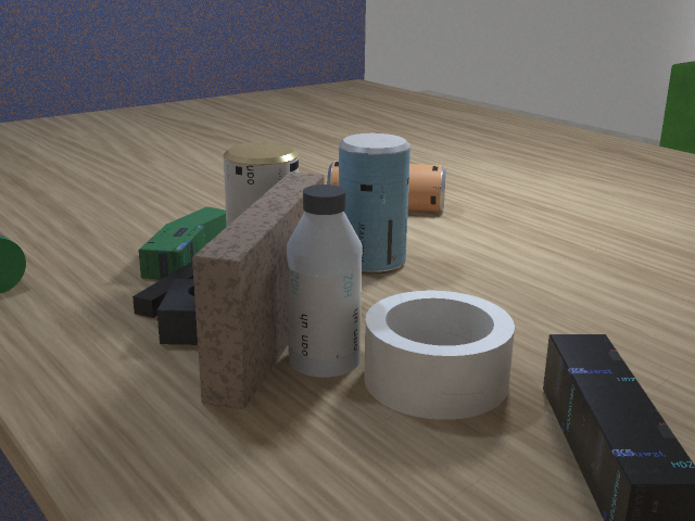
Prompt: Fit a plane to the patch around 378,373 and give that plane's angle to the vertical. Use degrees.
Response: 0°

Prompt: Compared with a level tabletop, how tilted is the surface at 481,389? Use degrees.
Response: 90°

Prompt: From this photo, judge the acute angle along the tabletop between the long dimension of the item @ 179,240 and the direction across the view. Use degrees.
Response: 81°

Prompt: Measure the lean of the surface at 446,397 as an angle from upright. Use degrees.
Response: 0°

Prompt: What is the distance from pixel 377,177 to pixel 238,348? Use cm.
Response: 25.9 cm

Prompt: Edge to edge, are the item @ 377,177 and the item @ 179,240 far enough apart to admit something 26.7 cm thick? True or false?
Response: false

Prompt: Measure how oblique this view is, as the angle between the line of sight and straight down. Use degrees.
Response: 68°

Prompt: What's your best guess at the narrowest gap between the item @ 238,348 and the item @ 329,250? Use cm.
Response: 0.6 cm

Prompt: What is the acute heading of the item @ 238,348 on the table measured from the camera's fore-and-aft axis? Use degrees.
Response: 13°

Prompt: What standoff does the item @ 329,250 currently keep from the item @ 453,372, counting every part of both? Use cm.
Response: 0.8 cm

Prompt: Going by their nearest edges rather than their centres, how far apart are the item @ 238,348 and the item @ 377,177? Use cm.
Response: 5.0 cm

